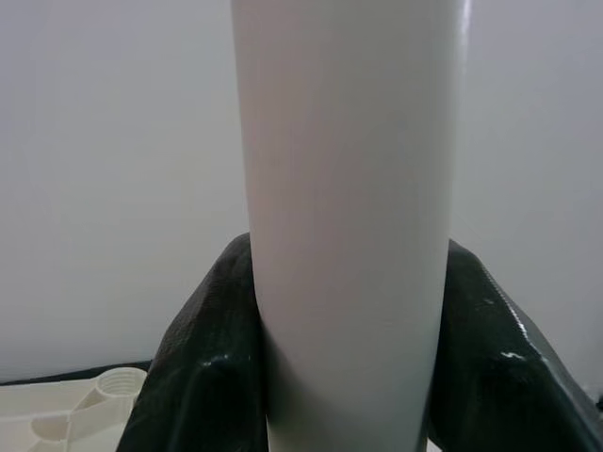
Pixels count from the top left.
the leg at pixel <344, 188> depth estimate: 2.1 in.
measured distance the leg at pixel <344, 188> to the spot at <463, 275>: 1.1 in.
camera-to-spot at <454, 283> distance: 2.5 in.
